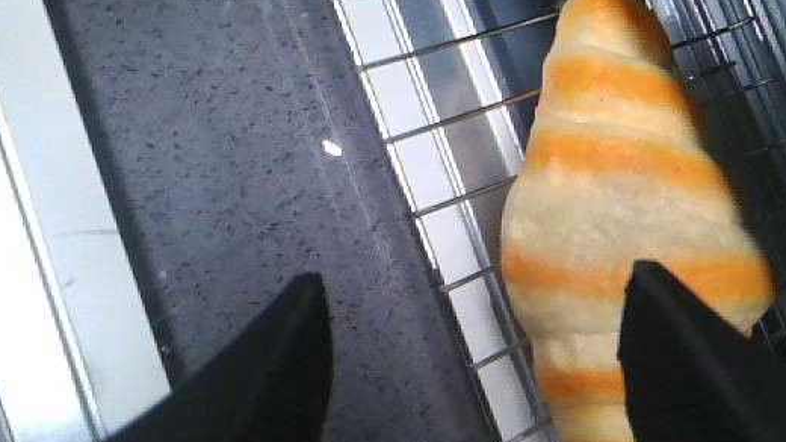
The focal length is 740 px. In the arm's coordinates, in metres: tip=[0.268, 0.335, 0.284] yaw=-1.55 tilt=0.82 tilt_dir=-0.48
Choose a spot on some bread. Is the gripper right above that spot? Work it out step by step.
Bread: pixel (617, 186)
Going straight down, the gripper lands at: (271, 364)
Gap right in the image ≈ 0.074 m
Gap up in the image ≈ 0.043 m
Image right, in the arm's axes = (cos(yaw), sin(yaw)) = (cos(-1.55), sin(-1.55)) = (0.021, -1.000)
Image up, in the arm's axes = (-sin(yaw), cos(yaw)) = (1.000, 0.021)
Move = gap right · image right + gap up · image up = 0.074 · (0.021, -1.000) + 0.043 · (1.000, 0.021) = (0.045, -0.073) m
Goal = tip + move = (0.268, 0.335) + (0.045, -0.073) = (0.313, 0.262) m
Length of the move = √(0.045² + (-0.073)²) = 0.086 m
Lined up (within 0.02 m)? 0.086 ≥ 0.02, so no
